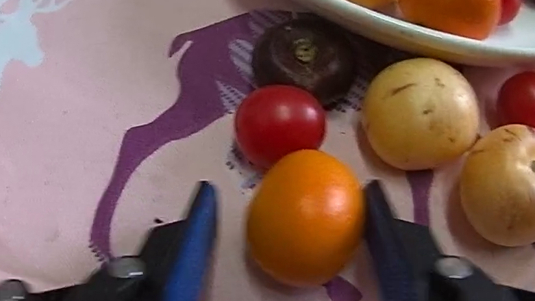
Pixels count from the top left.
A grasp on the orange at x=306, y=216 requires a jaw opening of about 1.2 inches.
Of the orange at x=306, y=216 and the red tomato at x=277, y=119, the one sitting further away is the red tomato.
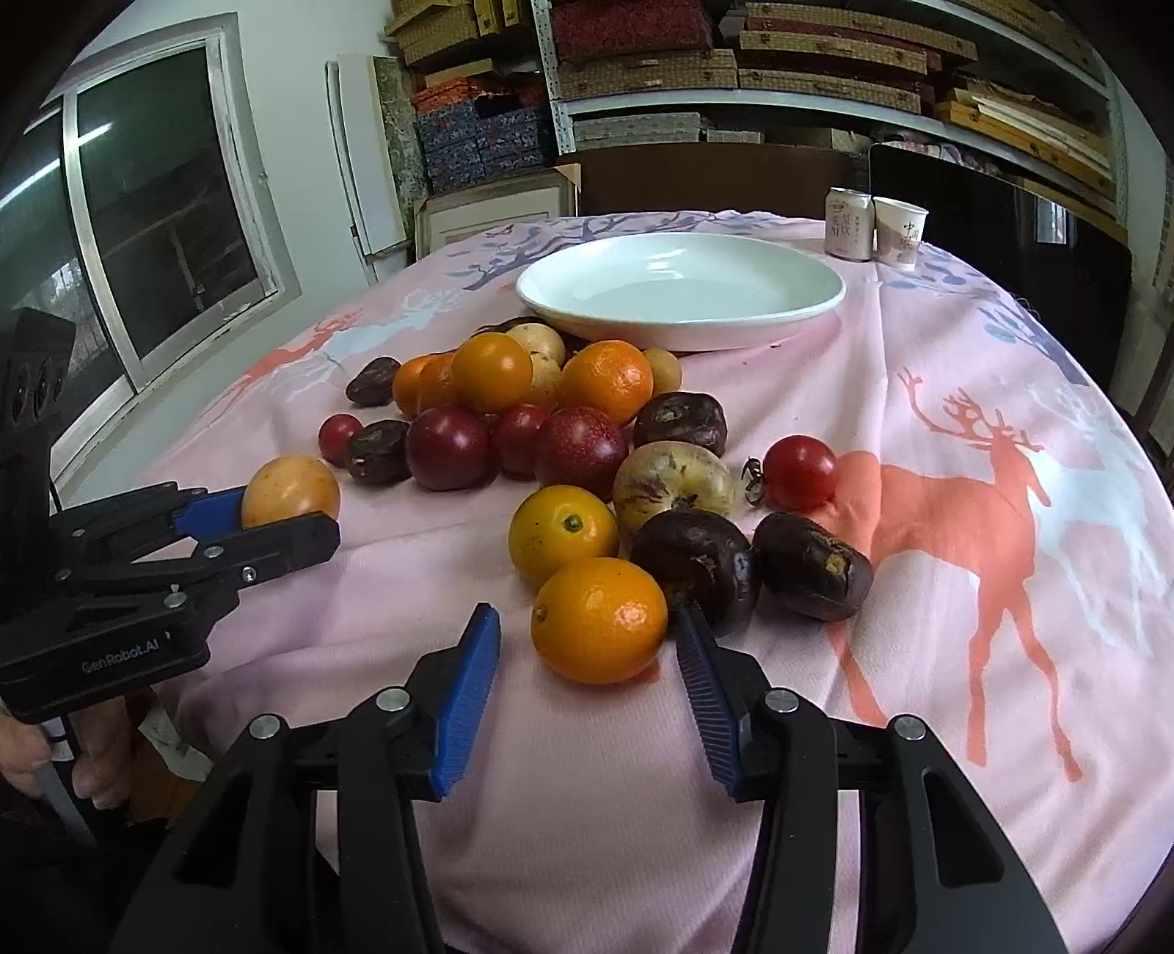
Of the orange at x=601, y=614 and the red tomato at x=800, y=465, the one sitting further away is the red tomato.
